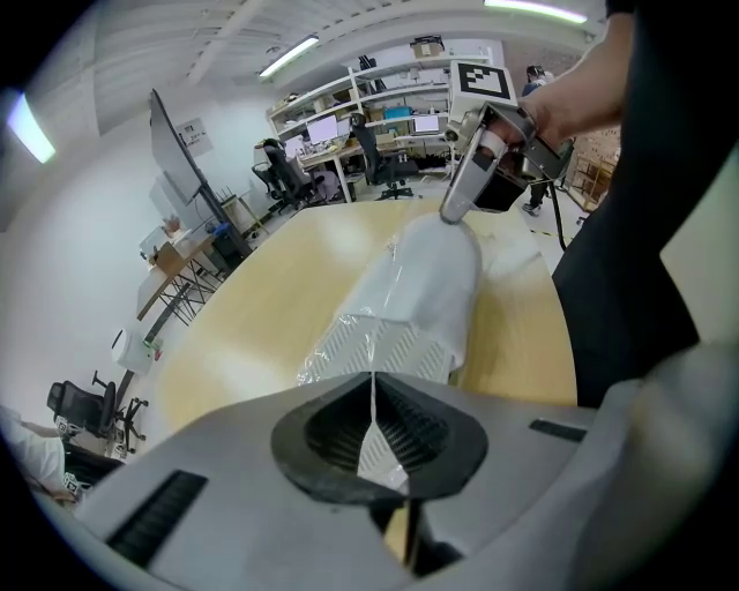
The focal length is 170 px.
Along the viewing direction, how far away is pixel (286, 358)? about 18.9 centimeters
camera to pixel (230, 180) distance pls about 210.0 centimeters
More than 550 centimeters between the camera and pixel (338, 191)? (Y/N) N
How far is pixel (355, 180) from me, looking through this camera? about 244.7 centimeters
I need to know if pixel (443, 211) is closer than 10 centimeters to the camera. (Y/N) N
